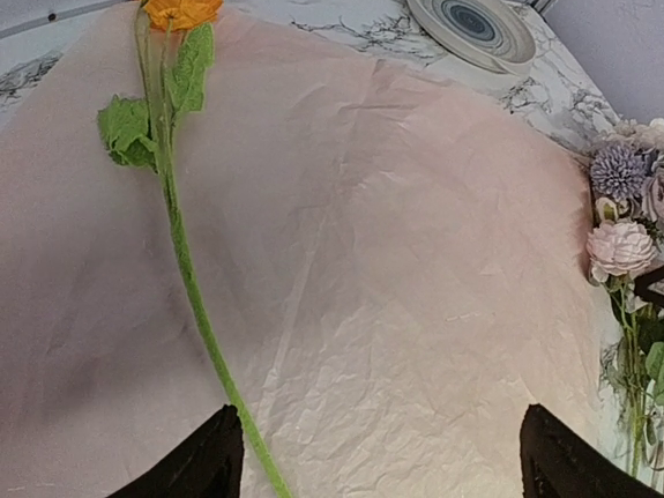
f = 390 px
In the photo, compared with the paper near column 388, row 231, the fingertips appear lower.
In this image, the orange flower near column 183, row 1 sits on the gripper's left.
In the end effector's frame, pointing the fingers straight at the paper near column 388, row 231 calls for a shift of 0.3 in right and 1.2 in down.
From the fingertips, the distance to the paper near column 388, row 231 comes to 7.5 in.
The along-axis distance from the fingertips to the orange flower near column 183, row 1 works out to 9.8 in.
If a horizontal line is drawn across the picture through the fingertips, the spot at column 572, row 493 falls below it.
